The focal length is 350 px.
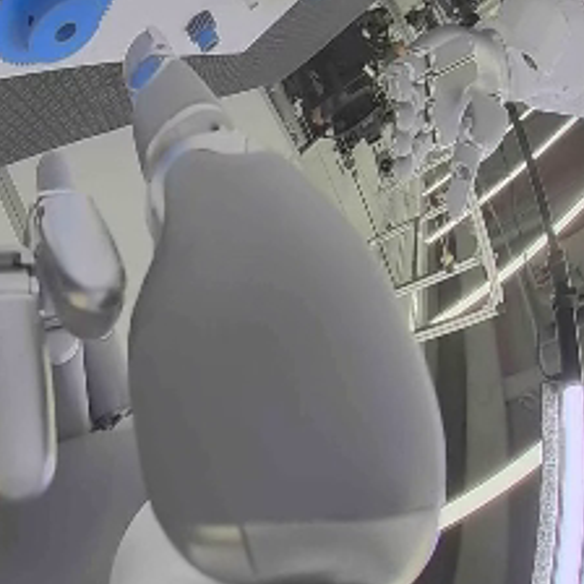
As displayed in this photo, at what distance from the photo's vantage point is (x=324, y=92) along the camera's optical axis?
79.30 inches

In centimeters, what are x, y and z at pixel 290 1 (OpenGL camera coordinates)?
(1.7, 24.5, -33.6)

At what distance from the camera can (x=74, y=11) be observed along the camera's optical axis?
10.2 centimetres

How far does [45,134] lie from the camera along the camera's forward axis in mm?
225

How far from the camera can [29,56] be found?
107 millimetres

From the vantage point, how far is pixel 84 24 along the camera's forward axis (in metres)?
0.115

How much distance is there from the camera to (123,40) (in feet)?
0.614

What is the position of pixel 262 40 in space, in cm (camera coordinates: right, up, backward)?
(-2.3, 25.1, -40.5)

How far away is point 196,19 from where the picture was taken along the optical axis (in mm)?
225

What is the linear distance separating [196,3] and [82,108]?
0.122 m

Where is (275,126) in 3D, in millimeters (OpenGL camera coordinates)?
(-47, 513, -1341)

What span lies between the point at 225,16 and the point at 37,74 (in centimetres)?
17.4

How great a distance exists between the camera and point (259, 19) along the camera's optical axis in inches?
12.97

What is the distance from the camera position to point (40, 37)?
0.325ft
